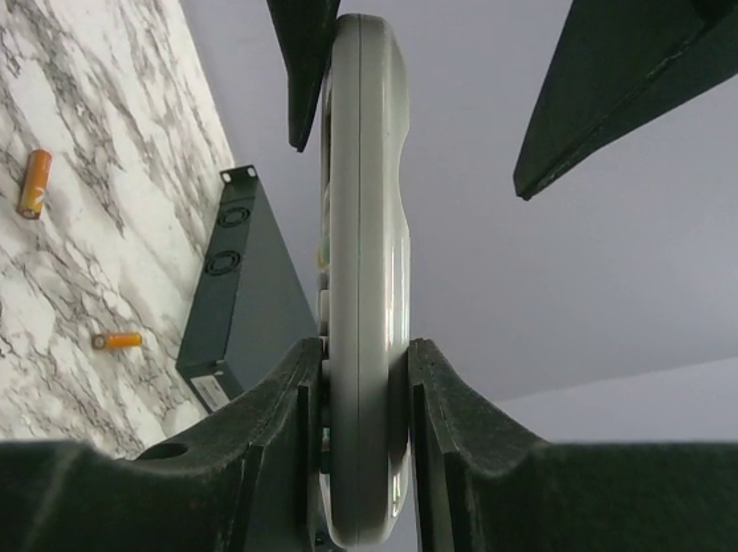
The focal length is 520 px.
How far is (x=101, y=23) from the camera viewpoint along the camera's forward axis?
0.420 meters

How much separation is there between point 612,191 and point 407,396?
2.321 feet

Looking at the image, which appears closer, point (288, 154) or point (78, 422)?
point (78, 422)

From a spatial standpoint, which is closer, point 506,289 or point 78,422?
point 78,422

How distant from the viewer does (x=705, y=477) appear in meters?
0.031

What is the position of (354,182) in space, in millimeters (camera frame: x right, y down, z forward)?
(-3, -22, 121)

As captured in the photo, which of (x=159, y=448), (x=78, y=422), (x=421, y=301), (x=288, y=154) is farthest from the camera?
(x=421, y=301)

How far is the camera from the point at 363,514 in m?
0.117

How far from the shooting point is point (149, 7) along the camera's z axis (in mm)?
517

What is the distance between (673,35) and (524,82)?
0.588 metres

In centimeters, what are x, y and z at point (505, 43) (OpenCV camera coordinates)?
(16.8, -28.5, 63.1)

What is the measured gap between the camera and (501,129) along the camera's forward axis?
0.685 m

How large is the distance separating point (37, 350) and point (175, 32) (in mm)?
423

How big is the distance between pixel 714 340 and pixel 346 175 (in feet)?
3.226

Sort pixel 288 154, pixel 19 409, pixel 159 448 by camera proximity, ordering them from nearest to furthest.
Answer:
1. pixel 159 448
2. pixel 19 409
3. pixel 288 154

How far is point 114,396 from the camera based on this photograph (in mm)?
345

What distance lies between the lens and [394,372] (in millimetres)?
122

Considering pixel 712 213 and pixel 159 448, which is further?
pixel 712 213

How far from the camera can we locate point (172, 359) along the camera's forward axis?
17.03 inches

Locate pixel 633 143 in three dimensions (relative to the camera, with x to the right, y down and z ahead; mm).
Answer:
(361, -180, 692)

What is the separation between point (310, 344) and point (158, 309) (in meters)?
0.328

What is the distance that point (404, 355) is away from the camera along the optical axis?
125 millimetres

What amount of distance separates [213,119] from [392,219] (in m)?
0.592
